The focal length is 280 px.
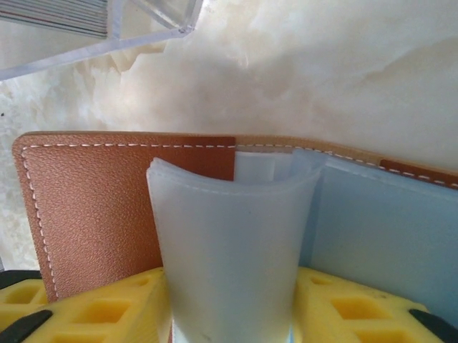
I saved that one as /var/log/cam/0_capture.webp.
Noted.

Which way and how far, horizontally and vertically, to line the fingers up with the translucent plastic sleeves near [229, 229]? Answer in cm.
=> left 0.1cm; up 3.1cm
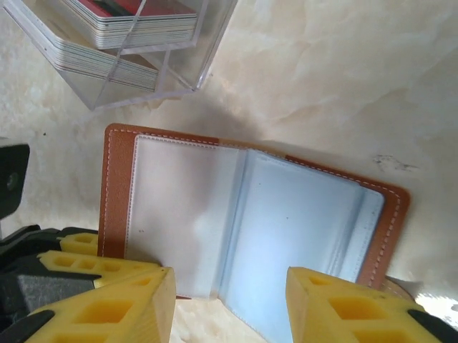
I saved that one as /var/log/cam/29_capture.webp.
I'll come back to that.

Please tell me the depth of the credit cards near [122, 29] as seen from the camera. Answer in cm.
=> about 13.2cm
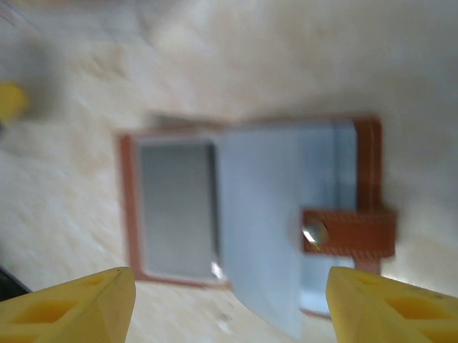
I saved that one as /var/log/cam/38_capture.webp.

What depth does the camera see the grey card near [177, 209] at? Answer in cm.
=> about 18.0cm
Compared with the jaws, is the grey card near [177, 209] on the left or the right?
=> left
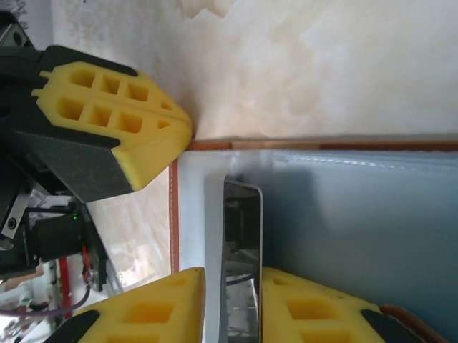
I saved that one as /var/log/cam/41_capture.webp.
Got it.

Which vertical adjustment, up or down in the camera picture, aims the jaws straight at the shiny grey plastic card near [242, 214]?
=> up
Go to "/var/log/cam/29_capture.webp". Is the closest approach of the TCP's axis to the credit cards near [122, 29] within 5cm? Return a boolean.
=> false
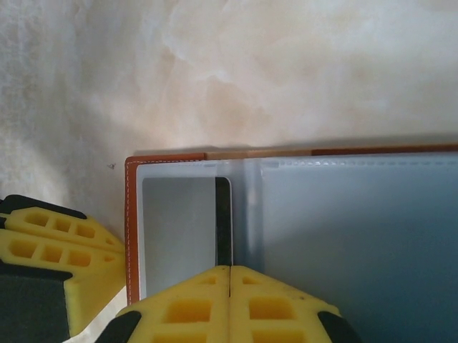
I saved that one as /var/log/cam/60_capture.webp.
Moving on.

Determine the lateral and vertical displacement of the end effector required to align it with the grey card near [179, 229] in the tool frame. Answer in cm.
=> left 2.1cm; up 0.1cm
